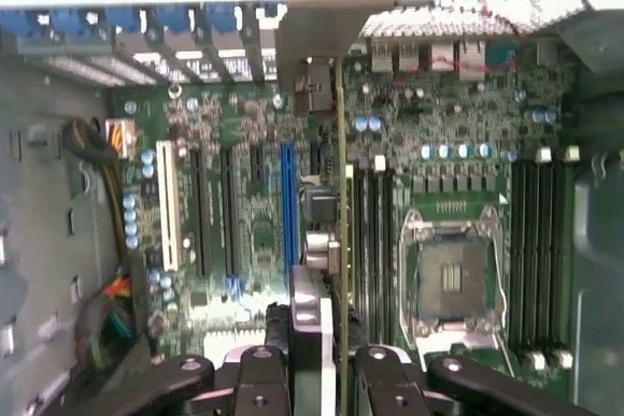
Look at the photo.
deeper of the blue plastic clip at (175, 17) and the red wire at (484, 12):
red wire
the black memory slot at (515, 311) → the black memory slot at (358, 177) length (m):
0.15
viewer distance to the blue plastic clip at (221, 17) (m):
0.17
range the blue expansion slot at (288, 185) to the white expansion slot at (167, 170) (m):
0.08
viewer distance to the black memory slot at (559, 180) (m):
0.30
